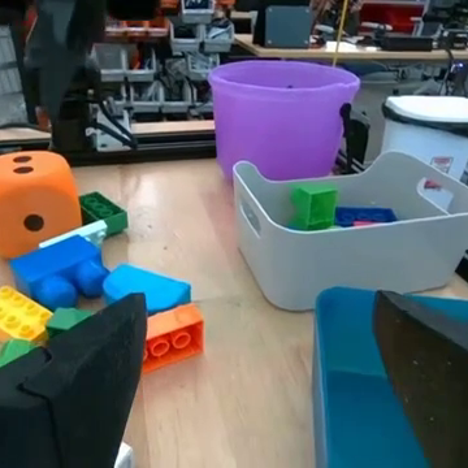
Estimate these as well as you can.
In a vertically flipped version of this photo, is the orange die at column 26, row 183 on the right or left? Return JSON.
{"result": "left"}
If a gradient fades the image to black at its top edge, which of the orange die at column 26, row 183 or the yellow brick at column 12, row 317 would be dimmed more? Return JSON.
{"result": "the orange die"}
Which side of the image, left or right, is farther from the yellow brick at column 12, row 317? Return JSON.
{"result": "right"}
